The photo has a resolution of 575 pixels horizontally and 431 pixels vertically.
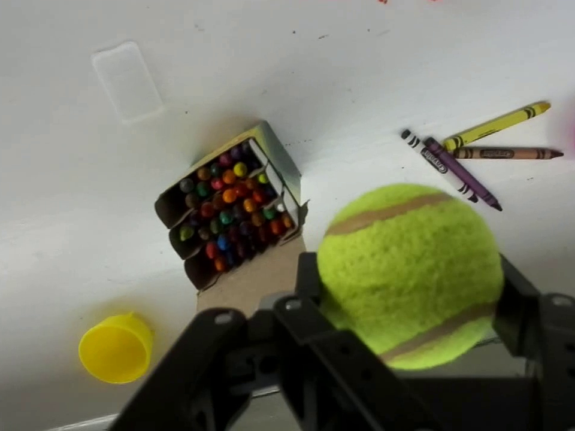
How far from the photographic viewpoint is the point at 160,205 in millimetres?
282

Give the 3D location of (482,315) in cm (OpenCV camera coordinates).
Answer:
(6.2, 3.2, 13.6)

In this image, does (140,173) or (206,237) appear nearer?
(206,237)

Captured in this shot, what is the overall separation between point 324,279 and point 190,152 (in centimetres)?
25.5

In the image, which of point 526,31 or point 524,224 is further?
point 524,224

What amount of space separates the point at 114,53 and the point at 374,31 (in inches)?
7.85

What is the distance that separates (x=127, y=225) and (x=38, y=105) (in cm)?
11.5

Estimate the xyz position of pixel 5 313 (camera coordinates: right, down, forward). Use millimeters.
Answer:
(-259, 91, 426)

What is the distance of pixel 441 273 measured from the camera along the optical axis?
0.13m

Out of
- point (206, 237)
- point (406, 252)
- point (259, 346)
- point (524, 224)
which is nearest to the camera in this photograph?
point (259, 346)

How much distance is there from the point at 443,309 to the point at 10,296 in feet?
1.37

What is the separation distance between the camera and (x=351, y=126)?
1.185 feet

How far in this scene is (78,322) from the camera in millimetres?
428

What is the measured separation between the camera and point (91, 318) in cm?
42.6

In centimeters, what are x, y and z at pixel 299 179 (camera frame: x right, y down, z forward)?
(1.0, -2.9, 35.9)

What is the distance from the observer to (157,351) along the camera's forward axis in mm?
435

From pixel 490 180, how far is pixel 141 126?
0.978 ft

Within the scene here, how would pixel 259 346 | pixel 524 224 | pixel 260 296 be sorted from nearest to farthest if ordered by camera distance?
pixel 259 346 < pixel 260 296 < pixel 524 224

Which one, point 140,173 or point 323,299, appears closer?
point 323,299

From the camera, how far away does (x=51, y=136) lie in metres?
0.36

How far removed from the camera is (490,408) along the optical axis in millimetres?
84

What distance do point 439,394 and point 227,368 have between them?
50 mm

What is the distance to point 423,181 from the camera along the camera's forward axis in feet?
1.24
